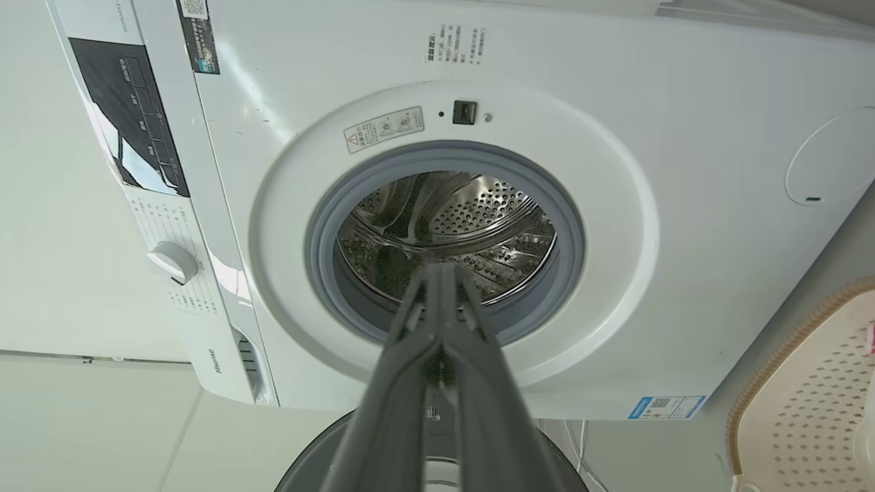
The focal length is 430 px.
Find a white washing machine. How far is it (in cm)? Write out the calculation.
Pixel: (602, 134)
Edge pixels: (112, 168), (859, 198)
Size in pixels = √((859 - 112)² + (198 - 168)²) = 748 px
Physical size ≈ 80.2 cm
Depth = focal length × physical size / size in pixels = 430 × 80.2 / 748 = 46.1 cm
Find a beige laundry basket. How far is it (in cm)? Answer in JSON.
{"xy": [832, 481], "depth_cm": 45.9}
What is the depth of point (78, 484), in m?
1.208
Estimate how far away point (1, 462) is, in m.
1.254
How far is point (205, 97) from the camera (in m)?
0.388
